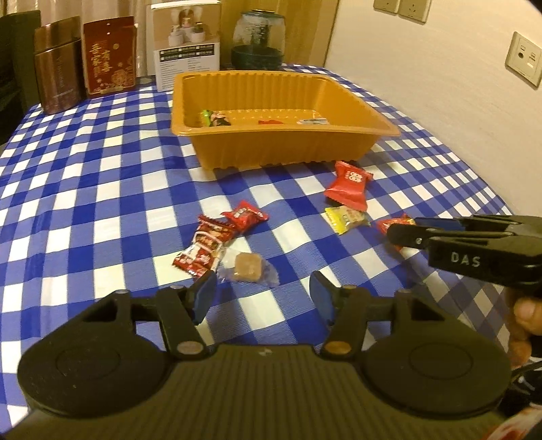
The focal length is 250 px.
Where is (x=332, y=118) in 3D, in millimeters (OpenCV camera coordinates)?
(117, -162, 397)

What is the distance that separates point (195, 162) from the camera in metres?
0.292

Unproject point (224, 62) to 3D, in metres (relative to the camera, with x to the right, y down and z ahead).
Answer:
(-0.105, -0.401, 0.580)

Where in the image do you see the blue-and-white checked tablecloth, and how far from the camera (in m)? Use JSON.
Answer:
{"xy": [84, 189], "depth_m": 0.235}

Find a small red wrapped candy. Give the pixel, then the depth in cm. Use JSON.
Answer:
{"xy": [244, 215], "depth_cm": 22.2}

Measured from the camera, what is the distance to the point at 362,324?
2.74 inches

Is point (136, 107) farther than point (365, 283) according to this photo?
Yes

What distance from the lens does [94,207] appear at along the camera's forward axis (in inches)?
8.68

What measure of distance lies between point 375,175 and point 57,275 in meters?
0.384

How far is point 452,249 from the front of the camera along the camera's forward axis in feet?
0.401

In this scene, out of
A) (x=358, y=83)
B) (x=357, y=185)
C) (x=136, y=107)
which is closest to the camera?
(x=357, y=185)

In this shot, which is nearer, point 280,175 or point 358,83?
point 280,175

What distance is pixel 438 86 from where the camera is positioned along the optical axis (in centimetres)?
41.7

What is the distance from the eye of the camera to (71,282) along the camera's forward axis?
0.161m

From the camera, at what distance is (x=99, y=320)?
0.226 ft

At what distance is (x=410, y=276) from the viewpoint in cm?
20.9

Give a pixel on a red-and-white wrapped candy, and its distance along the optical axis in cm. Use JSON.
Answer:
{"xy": [203, 248], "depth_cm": 20.0}

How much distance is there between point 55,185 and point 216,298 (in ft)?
0.809

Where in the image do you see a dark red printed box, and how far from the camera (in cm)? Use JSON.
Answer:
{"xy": [110, 56], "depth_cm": 36.0}

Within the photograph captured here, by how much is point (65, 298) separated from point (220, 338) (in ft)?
0.438

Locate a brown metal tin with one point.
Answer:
[59,66]

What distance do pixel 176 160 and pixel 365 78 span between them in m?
0.595

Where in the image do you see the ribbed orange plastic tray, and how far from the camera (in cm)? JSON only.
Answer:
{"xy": [278, 149], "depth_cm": 27.6}
